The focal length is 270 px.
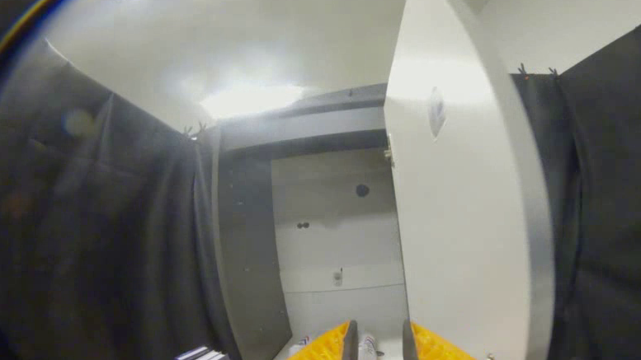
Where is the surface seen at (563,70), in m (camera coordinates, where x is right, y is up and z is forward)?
(0.923, 0.588, 0.679)

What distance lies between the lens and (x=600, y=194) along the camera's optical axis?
20.53 inches

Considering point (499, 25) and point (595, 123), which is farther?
point (499, 25)

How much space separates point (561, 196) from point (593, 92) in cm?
48.1

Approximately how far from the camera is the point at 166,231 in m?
0.99

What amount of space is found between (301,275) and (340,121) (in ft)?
1.57

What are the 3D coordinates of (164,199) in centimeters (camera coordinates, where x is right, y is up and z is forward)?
(-68.2, -6.6, 102.8)

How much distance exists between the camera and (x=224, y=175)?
0.54m

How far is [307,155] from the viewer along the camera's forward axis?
2.645 feet

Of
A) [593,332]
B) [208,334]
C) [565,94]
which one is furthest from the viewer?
[208,334]

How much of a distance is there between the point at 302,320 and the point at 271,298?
0.15 metres

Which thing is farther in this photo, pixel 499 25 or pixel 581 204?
pixel 499 25

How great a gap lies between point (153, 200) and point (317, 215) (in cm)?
72.7

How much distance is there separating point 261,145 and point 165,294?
826mm

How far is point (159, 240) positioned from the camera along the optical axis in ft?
3.09

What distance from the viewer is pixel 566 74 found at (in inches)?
25.84

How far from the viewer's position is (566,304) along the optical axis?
558 mm

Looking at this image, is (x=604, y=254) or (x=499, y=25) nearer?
(x=604, y=254)

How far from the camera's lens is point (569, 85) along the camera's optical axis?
0.65 metres

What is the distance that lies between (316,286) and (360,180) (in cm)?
36.1

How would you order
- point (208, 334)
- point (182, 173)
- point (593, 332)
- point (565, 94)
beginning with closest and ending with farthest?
1. point (593, 332)
2. point (565, 94)
3. point (208, 334)
4. point (182, 173)

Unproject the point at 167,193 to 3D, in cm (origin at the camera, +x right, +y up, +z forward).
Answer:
(-68.0, -3.7, 104.9)

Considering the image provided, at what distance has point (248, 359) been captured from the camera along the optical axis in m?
0.42
